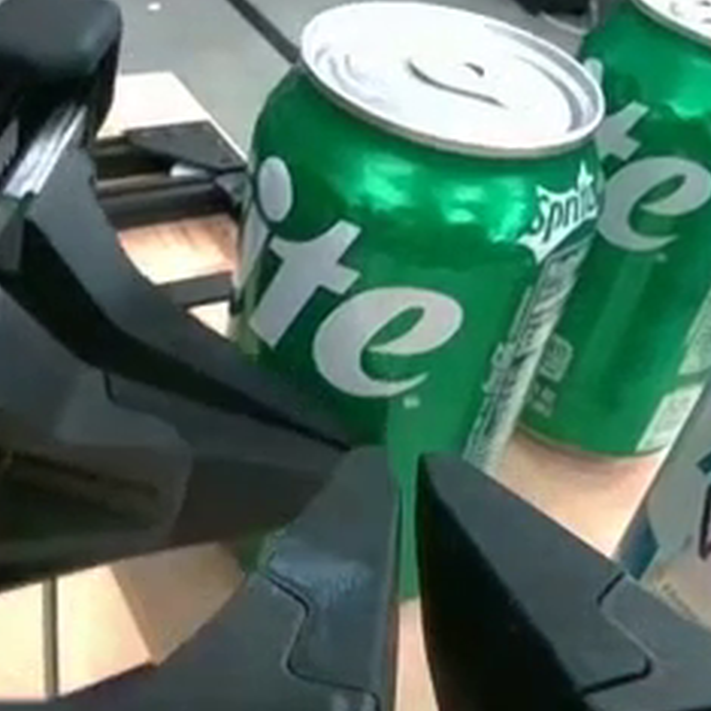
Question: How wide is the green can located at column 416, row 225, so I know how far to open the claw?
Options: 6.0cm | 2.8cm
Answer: 6.0cm

